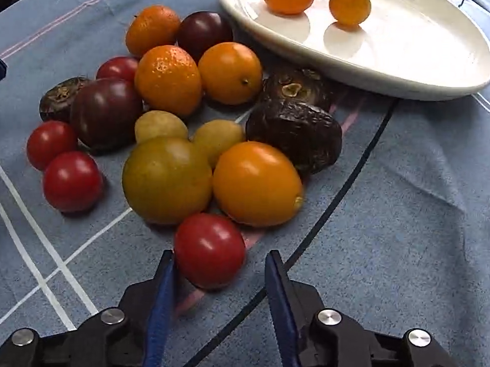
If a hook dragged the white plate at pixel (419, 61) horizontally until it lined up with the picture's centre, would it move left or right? left
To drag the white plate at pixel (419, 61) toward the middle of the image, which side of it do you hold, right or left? left
